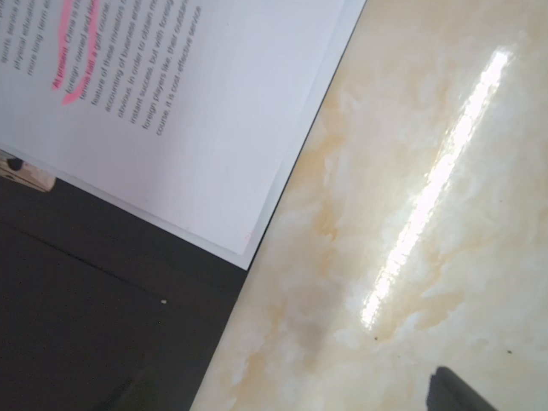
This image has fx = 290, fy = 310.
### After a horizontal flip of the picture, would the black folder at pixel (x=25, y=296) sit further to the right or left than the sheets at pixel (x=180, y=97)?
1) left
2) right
2

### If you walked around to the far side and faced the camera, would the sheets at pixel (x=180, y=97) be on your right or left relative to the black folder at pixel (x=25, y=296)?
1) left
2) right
1

